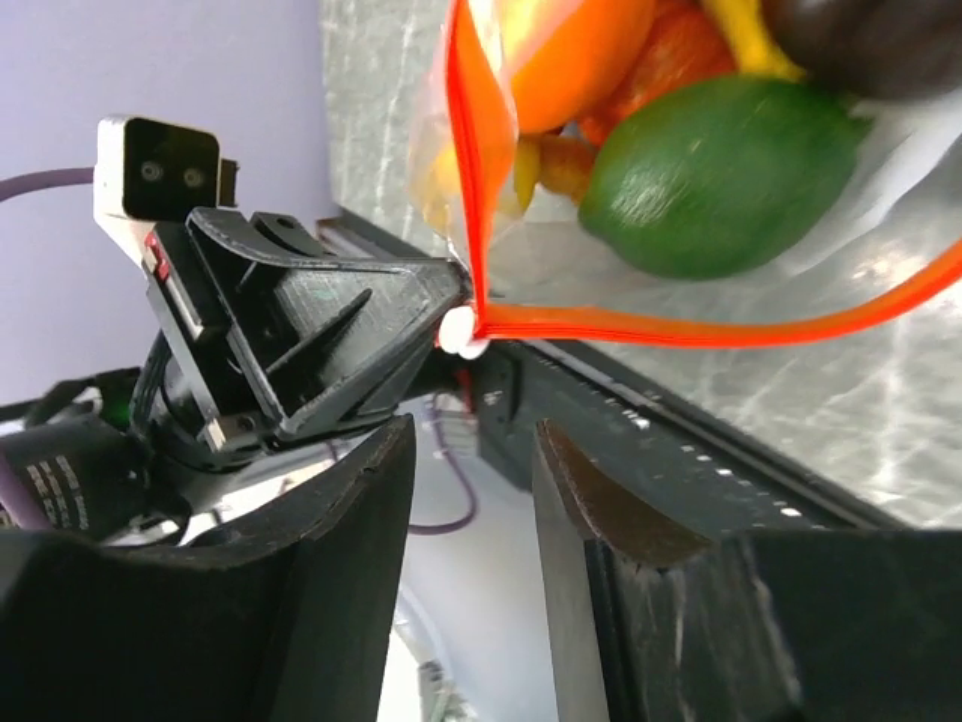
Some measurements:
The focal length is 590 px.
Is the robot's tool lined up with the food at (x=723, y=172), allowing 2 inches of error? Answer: no
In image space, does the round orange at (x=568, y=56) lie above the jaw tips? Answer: yes
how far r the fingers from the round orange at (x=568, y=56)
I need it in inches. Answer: about 5.5 inches
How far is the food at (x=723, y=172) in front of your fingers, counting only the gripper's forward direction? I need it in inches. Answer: about 3.4 inches
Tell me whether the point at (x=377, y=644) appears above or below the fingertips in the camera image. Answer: below
